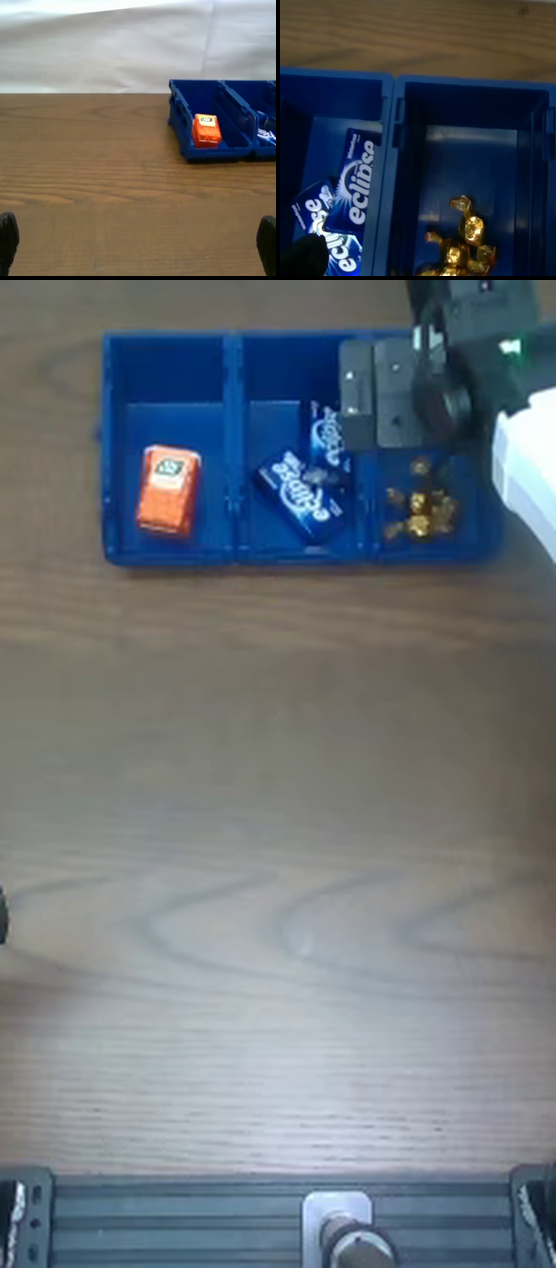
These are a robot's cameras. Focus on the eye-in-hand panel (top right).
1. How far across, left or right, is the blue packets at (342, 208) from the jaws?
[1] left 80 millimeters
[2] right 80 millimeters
[1]
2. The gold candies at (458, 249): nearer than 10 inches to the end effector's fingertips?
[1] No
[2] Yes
[2]
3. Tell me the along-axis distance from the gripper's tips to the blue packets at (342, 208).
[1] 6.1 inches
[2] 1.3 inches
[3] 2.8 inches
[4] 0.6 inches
[3]
